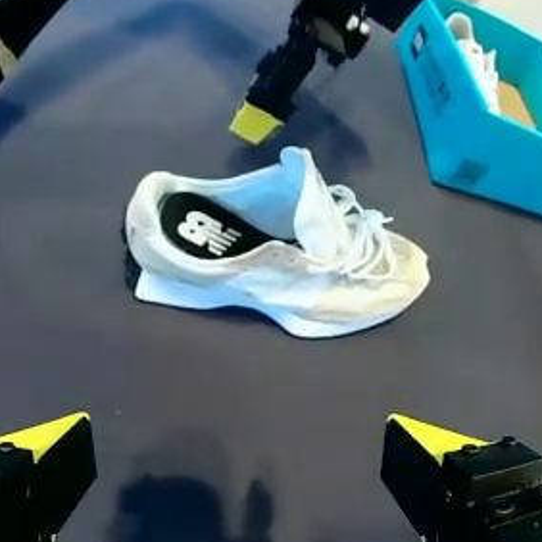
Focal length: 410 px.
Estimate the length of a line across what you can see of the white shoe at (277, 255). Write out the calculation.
Physical size ≈ 15.4 cm
Endpoints: (262, 167), (292, 335)
Apparent size = √((292 − 262)² + (335 − 167)²) = 171 px
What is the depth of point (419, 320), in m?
0.40
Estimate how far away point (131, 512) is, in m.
0.29
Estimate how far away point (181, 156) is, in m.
0.46
